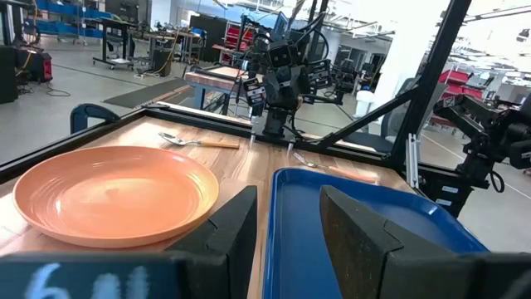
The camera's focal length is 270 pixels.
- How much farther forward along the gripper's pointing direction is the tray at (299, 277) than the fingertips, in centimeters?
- 15.6 cm or so.
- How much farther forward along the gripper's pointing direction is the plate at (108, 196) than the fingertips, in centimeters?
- 24.6 cm or so.
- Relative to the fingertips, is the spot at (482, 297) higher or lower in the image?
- In the image, the spot at (482, 297) appears lower than the fingertips.
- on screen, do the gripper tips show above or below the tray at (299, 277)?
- In the shot, the gripper tips are above the tray at (299, 277).
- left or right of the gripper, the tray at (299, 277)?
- For the tray at (299, 277), it's right.
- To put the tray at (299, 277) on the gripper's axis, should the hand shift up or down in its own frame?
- Shift down.
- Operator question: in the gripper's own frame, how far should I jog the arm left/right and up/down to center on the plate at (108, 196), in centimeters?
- Shift 24.3 cm left and 13.8 cm down.
